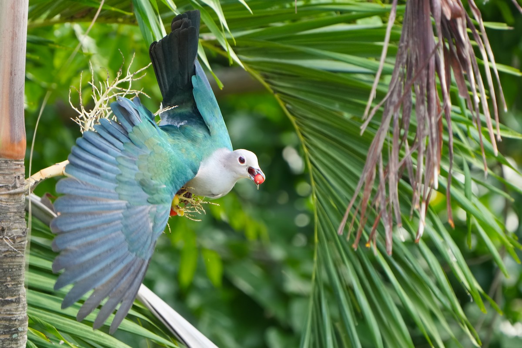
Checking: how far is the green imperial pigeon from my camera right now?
Approx. 1.24 m.
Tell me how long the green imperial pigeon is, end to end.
Approx. 0.43 m.
